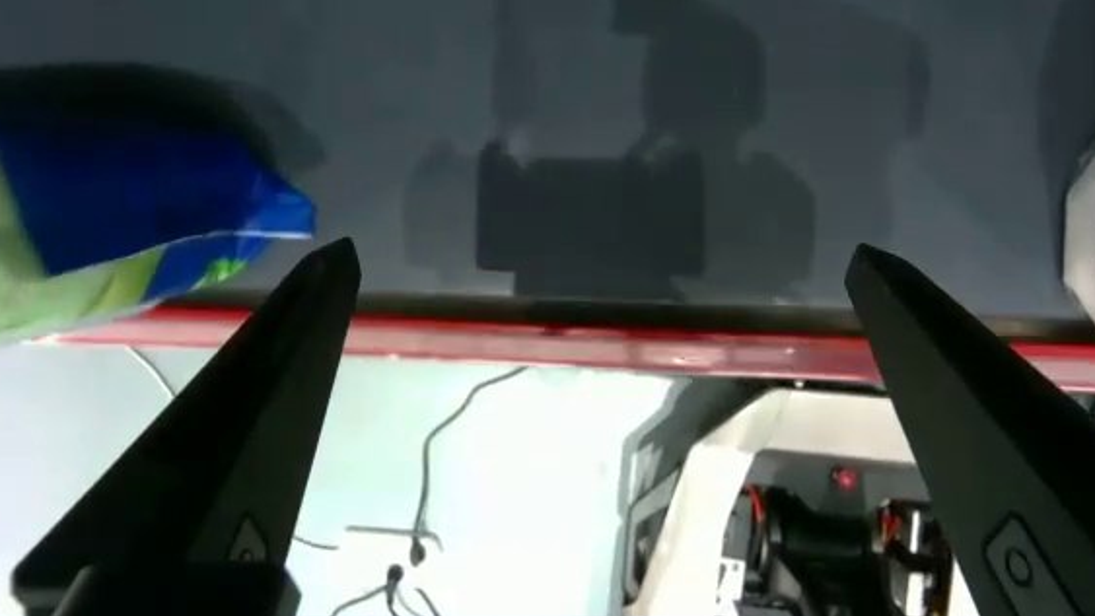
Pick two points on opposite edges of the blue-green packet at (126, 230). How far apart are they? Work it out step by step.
Real size ≈ 5.5 cm
Edge pixels: (126, 119), (126, 313)
Apparent size = 313 − 119 = 194 px
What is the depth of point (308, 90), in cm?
21.8
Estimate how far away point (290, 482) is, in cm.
10.2
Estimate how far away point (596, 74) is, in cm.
20.9
